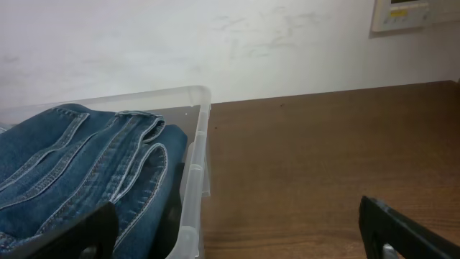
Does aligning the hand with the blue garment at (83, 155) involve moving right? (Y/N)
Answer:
N
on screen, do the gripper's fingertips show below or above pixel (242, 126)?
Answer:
below
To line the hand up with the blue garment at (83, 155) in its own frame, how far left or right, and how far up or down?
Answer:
0.154 m left and 0.057 m down
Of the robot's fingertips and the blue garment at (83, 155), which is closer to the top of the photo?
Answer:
the blue garment at (83, 155)
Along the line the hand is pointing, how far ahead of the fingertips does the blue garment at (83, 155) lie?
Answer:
0.139 m
